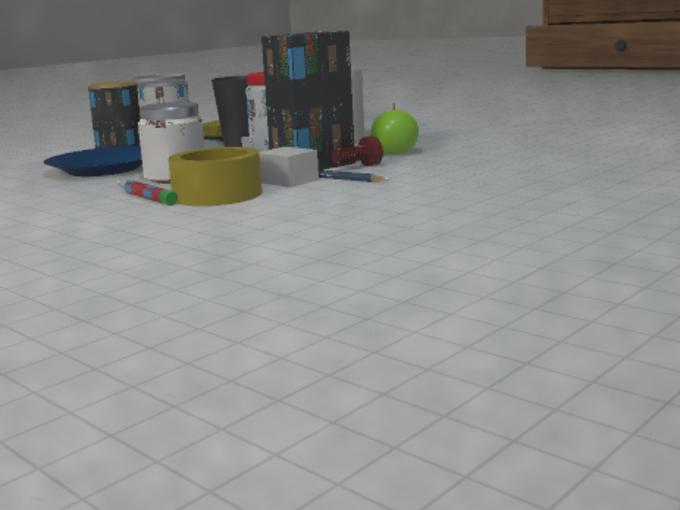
Query: What's the distance to the jar near column 168, row 135 from the camera position?
Result: Approximately 101.1 centimetres
Query: Could you check which is nearer to the camera, the cup near column 232, row 108 or the block near column 288, row 166?
Result: The block
Query: Depth-wise, which is further back, pixel column 204, row 153 or pixel column 215, row 134?
Result: Pixel column 215, row 134
Query: How far away does pixel column 397, row 128 sit from the point where this was shot?
Result: Approximately 111.0 centimetres
